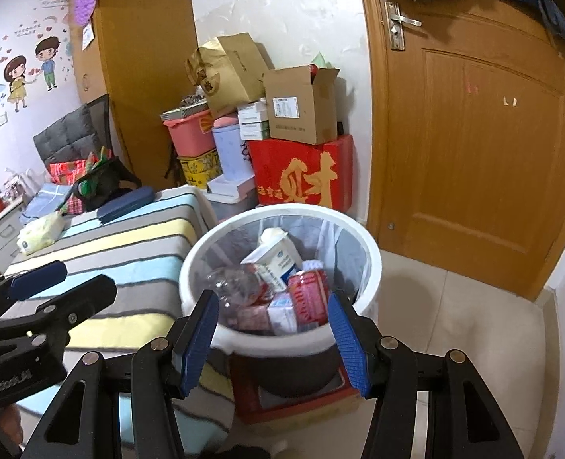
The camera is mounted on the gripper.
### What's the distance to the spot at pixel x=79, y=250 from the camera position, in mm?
350 mm, roughly.

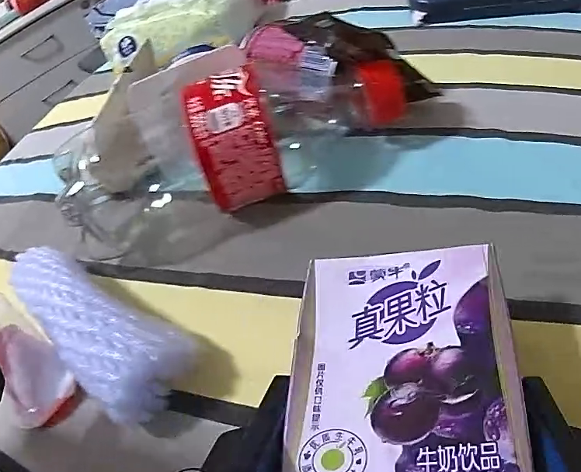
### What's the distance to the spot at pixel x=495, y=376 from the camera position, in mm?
86 mm, roughly.

